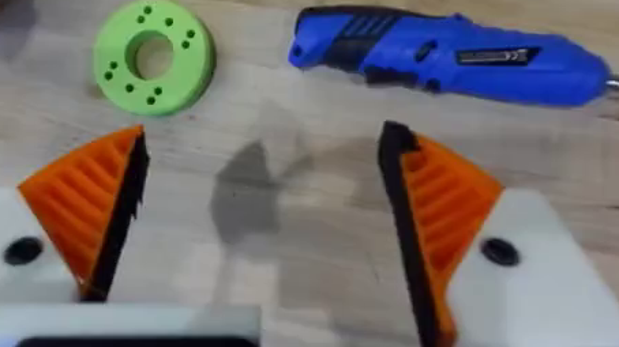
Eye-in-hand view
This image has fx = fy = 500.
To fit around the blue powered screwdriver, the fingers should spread 0.049 metres.
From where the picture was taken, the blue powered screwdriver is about 0.315 metres away.
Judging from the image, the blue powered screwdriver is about 0.197 metres long.
